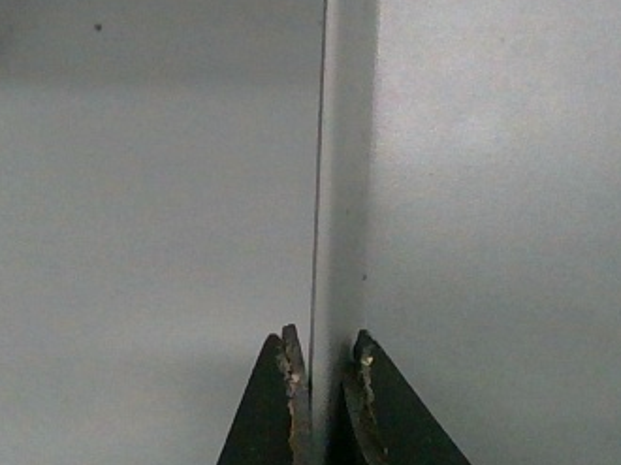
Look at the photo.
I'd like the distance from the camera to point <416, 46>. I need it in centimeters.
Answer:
Approx. 11.4 cm
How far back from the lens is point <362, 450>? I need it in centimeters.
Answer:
Approx. 8.3 cm
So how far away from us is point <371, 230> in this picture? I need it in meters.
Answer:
Approx. 0.109 m
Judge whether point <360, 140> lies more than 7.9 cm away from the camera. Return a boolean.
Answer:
True
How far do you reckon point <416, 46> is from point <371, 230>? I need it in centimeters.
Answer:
Approx. 2.9 cm
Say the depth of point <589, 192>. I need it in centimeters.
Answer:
Approx. 11.3 cm
